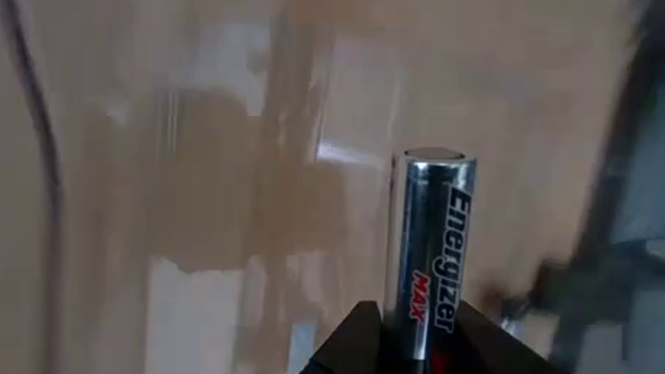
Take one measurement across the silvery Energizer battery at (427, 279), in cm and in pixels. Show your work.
Physical size ≈ 1.3 cm
Edges: (387, 276), (460, 283)
Apparent size = √((460 - 387)² + (283 - 276)²) = 73 px
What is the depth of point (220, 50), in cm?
15.4
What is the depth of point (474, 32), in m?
0.185
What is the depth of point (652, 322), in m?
0.250
